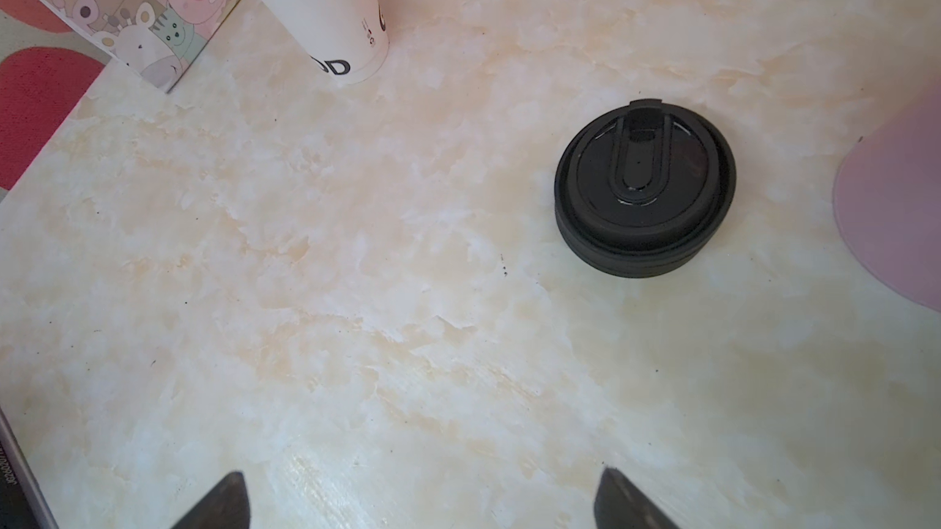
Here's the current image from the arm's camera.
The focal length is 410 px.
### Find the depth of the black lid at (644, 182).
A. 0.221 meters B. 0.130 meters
A

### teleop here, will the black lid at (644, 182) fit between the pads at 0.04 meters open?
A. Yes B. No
B

